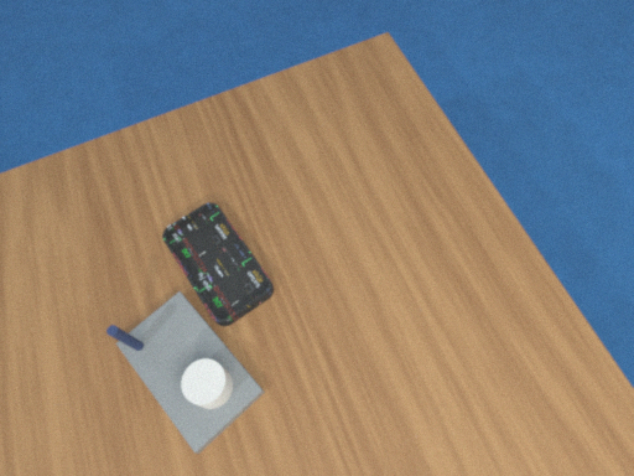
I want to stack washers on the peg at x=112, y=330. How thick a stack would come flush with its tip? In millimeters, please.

45 mm.

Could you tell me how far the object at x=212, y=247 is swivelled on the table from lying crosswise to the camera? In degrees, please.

55°.

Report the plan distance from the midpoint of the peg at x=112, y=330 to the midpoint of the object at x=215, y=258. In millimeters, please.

87 mm.

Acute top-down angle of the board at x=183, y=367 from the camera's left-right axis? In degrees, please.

48°.

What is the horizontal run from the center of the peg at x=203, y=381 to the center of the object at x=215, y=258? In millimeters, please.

100 mm.

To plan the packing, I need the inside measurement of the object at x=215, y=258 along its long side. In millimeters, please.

96 mm.

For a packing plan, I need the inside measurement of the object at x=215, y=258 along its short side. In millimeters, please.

49 mm.

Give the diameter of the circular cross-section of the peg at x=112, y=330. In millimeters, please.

7 mm.

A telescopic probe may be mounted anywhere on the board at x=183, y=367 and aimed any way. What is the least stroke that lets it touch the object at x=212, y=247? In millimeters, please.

5 mm.

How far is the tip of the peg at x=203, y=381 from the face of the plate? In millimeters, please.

23 mm.

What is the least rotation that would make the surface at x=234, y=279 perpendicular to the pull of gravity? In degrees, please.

0°.

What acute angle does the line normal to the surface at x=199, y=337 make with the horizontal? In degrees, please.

90°.

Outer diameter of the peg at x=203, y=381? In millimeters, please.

30 mm.

